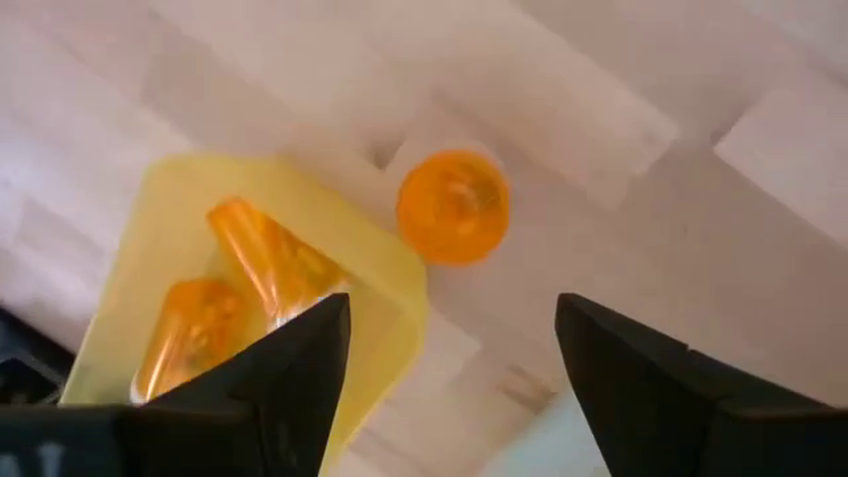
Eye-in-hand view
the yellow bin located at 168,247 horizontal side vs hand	left
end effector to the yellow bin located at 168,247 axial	88 millimetres
